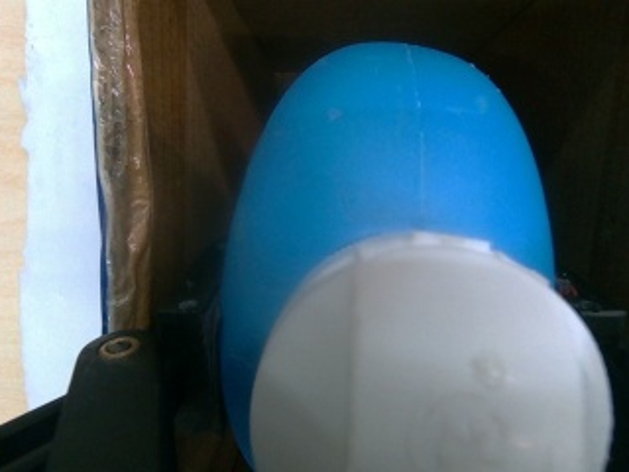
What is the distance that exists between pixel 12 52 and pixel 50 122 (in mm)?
49

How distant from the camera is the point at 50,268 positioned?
0.24m

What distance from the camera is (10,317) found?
262 mm

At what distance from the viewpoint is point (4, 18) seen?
0.24 metres

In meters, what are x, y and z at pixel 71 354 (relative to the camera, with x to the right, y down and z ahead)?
(-0.140, 0.069, 0.249)

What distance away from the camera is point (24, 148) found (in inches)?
9.36

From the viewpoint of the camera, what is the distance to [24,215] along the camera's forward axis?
253 mm

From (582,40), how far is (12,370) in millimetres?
329

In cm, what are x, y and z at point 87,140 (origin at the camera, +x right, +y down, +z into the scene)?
(-12.3, -5.2, 23.4)

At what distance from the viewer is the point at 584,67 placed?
0.11 m

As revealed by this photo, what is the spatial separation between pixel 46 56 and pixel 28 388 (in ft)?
0.62

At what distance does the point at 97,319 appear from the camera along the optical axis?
9.65 inches

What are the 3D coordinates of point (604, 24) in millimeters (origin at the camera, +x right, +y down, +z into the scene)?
(70, -51, 100)

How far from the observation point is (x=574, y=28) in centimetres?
11.2

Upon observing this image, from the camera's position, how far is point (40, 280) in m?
0.24
